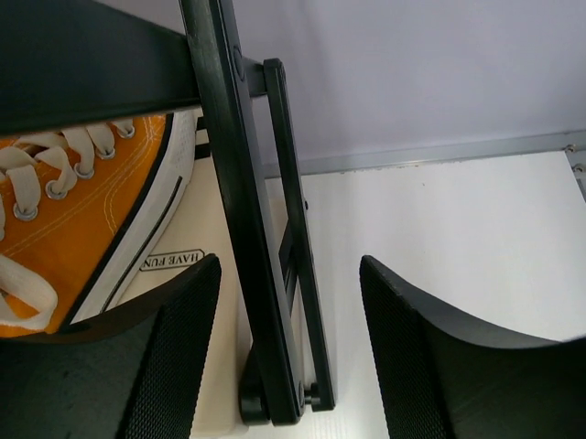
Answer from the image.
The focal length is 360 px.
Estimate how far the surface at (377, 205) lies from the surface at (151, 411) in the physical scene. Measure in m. 0.389 m
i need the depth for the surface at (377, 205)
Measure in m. 0.441 m
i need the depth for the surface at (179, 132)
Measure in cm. 19.8 cm
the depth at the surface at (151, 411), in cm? 8.1 cm
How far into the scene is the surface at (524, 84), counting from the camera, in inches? 15.1 in
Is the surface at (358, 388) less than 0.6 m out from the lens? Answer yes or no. yes
